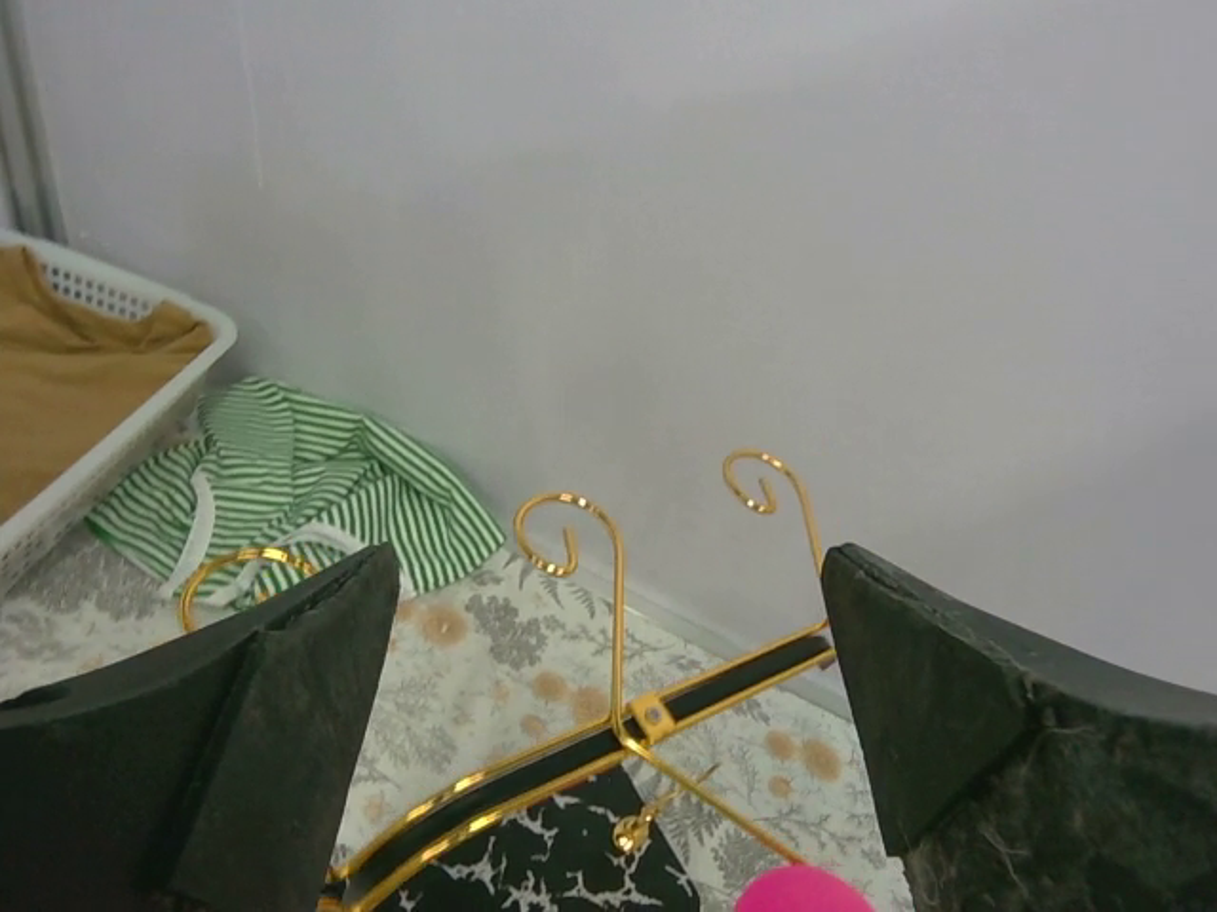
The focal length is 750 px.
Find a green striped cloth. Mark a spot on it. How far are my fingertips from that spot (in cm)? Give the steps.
Where the fingertips would meet: at (611, 557), depth ≈ 14.9 cm
Green striped cloth: at (286, 466), depth ≈ 67.3 cm
Forward = object depth - fingertip depth = 67.3 - 14.9 = 52.4 cm
Right of the fingertips ≈ -29.8 cm
Down from the fingertips ≈ -1.7 cm
Total distance = sqrt(forward^2 + right^2 + down^2) = sqrt(52.4^2 + (-29.8)^2 + (-1.7)^2) = 60.3 cm
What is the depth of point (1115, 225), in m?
0.44
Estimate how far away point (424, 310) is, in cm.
63.0
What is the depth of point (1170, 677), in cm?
60.9
